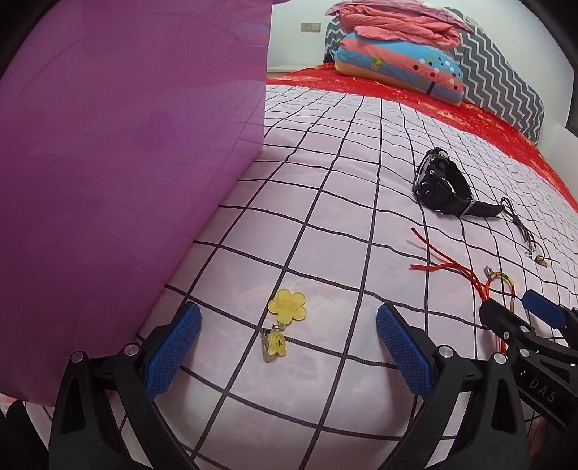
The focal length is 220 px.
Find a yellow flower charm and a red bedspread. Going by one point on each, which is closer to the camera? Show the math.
Yellow flower charm: at (285, 306), depth ≈ 11.7 cm
Red bedspread: at (324, 80), depth ≈ 65.1 cm
Compare the depths: 11.7 < 65.1
Closer: yellow flower charm
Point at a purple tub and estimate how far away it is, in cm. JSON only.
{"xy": [131, 106], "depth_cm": 5.9}
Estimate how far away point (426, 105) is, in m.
0.559
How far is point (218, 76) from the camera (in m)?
0.103
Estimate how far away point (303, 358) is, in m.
0.099
